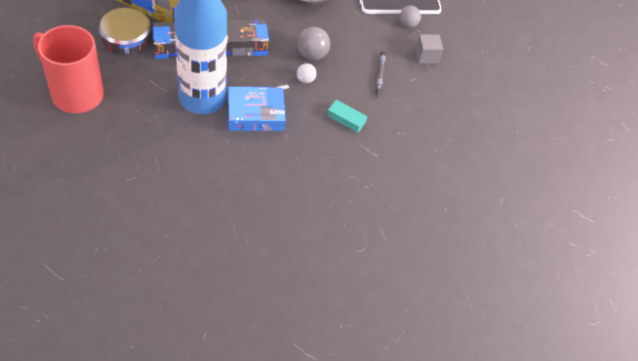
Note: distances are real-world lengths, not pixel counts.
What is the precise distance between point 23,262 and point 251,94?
17.01 inches

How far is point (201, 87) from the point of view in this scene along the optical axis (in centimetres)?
120.2

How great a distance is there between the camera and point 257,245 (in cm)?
113.3

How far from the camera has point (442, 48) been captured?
1353 millimetres

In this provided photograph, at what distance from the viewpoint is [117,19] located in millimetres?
1304

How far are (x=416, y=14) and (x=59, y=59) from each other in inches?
24.49

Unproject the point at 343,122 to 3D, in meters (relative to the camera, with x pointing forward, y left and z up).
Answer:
(1.273, -0.041, 0.097)

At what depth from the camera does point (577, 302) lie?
1.139 m

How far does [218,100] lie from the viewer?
1247mm

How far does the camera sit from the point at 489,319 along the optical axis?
3.632 ft

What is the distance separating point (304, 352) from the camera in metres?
1.048

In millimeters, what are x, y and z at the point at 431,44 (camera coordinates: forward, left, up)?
(1355, -200, 242)

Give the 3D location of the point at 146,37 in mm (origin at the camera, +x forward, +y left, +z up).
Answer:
(1300, 290, 241)

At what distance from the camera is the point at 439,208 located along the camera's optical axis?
1206mm
